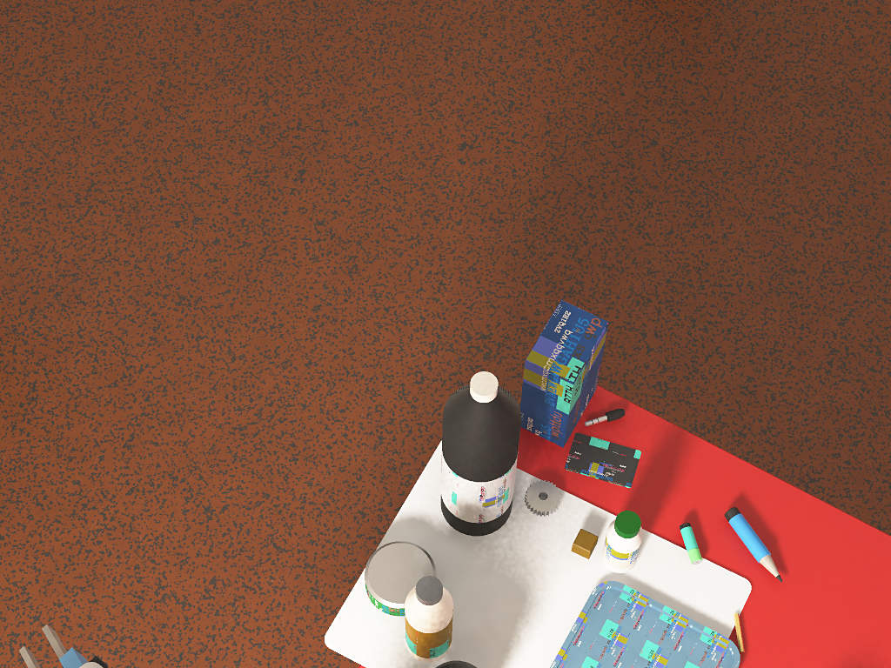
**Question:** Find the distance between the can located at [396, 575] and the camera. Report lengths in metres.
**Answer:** I'd estimate 2.05 m.

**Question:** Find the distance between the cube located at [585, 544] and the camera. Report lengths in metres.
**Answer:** I'd estimate 2.09 m.

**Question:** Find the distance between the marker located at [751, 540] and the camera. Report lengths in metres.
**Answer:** I'd estimate 2.10 m.

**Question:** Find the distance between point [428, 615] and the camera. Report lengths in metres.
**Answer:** I'd estimate 1.93 m.

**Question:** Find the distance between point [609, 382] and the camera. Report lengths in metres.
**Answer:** I'd estimate 3.00 m.

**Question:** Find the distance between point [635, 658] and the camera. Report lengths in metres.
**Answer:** I'd estimate 2.04 m.

